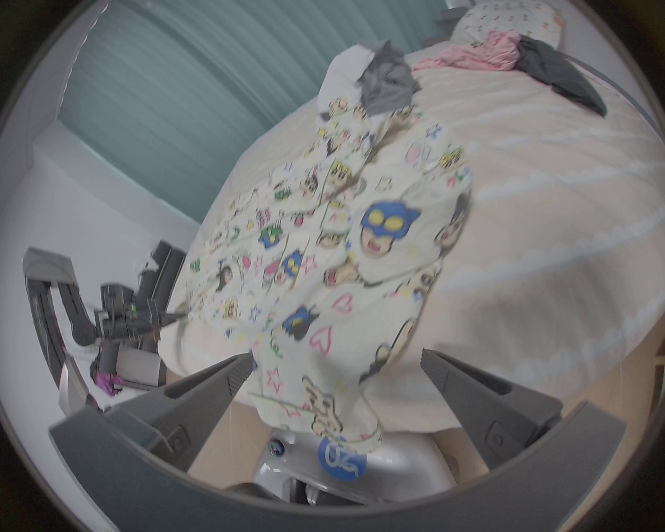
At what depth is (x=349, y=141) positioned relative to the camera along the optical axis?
9.94 inches

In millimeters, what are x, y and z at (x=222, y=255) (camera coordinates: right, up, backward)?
(-240, 23, -356)

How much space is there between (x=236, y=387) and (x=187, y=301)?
50.2 centimetres

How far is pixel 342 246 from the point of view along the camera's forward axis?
0.176m

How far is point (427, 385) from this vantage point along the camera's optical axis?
0.104m

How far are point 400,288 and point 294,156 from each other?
470 millimetres

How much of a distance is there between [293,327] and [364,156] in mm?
229

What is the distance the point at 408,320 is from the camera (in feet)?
0.401

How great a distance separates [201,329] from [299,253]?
27.0 centimetres

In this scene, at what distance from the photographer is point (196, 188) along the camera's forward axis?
1.584m

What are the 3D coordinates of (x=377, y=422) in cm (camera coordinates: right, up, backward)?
(3.6, -12.4, -11.2)

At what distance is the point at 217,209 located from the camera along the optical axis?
2.240 feet

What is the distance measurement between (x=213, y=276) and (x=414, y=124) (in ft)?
1.453

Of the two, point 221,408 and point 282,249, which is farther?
point 282,249

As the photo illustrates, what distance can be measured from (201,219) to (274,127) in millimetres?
1632

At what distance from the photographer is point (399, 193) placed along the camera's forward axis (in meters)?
0.180

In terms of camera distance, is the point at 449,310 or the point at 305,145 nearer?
the point at 449,310

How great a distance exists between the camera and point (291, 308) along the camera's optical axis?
0.638 ft

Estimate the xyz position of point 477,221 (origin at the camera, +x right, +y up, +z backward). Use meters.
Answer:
(0.126, 0.039, -0.127)

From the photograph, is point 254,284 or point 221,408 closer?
point 221,408

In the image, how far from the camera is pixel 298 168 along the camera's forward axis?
352mm

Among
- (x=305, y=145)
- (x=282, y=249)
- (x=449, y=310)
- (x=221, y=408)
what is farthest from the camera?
(x=305, y=145)

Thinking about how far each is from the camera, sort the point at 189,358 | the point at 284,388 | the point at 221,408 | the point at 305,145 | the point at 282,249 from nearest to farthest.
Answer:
the point at 221,408 → the point at 284,388 → the point at 282,249 → the point at 189,358 → the point at 305,145
